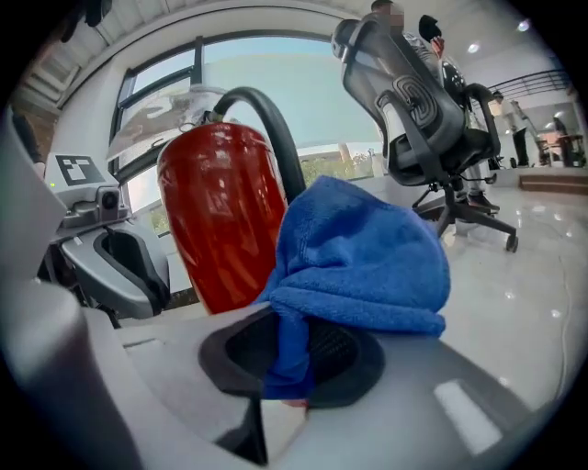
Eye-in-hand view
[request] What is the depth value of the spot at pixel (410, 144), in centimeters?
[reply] It's about 38.1 centimeters away.
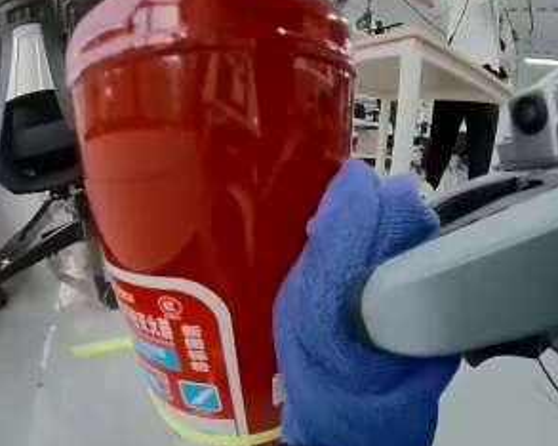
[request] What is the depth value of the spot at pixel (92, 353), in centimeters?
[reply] It's about 46.0 centimeters away.
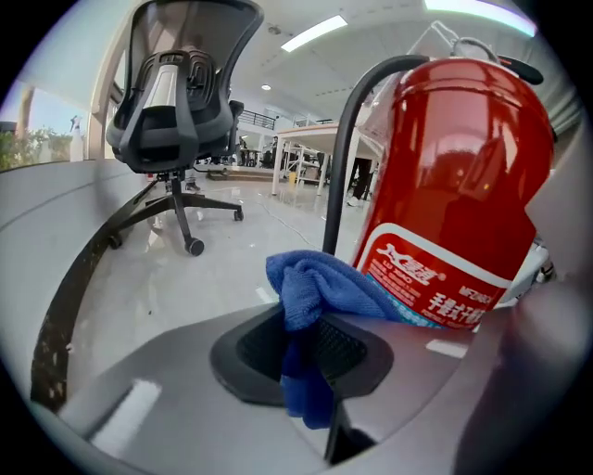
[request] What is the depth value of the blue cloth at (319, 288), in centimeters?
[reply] It's about 9.0 centimeters away.
